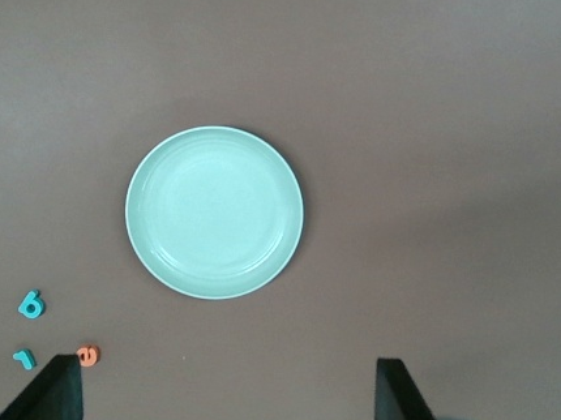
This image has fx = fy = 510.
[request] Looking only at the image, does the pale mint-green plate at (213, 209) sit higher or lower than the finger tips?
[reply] higher
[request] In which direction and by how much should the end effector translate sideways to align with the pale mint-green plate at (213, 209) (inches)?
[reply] left by 2 in
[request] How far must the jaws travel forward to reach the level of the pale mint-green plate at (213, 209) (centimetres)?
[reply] ~42 cm
